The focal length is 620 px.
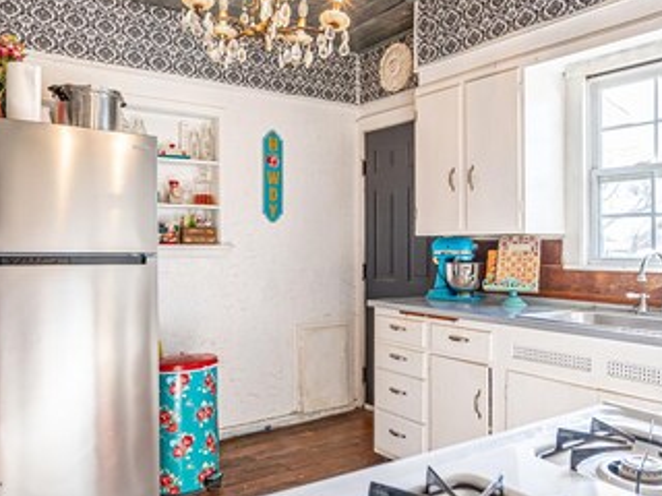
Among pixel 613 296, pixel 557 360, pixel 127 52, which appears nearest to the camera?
pixel 557 360

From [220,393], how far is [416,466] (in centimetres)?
324

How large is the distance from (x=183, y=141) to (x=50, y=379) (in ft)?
5.91

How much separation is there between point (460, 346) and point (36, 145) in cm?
213

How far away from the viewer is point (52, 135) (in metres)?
2.61

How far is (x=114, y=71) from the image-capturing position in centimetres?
359

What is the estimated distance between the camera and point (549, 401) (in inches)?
104

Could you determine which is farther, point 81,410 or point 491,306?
point 491,306

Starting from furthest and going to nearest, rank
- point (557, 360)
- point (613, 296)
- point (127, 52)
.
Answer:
point (127, 52) → point (613, 296) → point (557, 360)

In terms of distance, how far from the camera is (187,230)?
151 inches

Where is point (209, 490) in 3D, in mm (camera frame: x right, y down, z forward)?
(-608, 1223, 3125)

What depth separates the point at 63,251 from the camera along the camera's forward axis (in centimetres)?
264

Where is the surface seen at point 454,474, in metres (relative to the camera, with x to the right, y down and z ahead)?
(0.17, 0.32, 0.87)

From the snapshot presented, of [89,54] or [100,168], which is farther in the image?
[89,54]

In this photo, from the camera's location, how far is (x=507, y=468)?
89 cm

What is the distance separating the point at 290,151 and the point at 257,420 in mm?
1837

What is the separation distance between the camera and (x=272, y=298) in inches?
165

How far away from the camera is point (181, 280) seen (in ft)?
12.5

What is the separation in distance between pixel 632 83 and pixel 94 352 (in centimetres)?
290

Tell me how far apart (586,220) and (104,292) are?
8.01 feet

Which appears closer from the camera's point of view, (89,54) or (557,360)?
(557,360)

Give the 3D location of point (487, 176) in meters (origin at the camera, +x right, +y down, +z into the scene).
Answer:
(0.85, -0.39, 3.34)

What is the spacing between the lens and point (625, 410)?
1.18 meters
